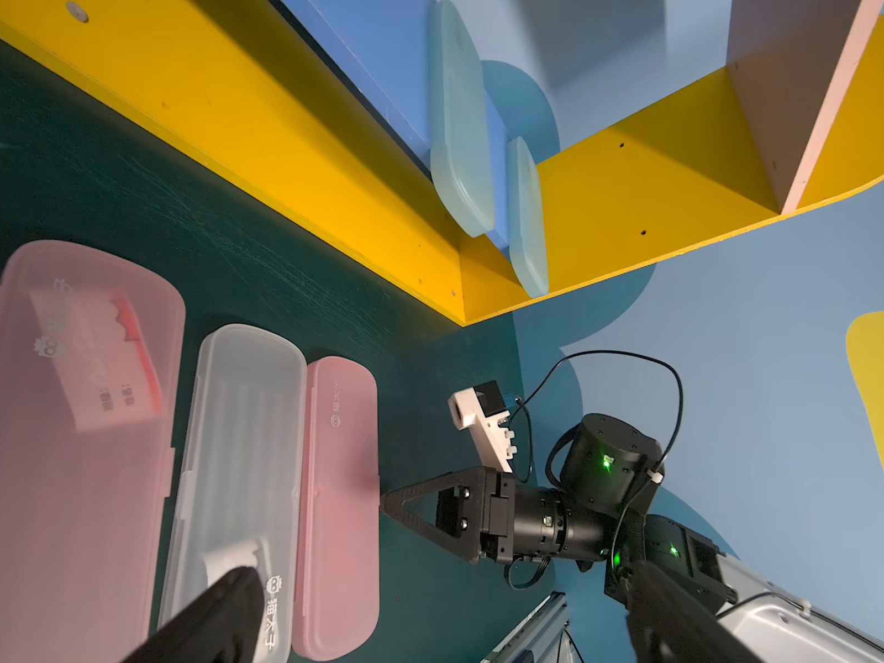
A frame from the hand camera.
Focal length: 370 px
Query: To center the gripper on the pink case at (42, 546), go left or right?
Result: Left
Query: In the direction the gripper is pointing, how far off is the pink case at (42, 546)? A rough figure will do.
Result: About 5 centimeters
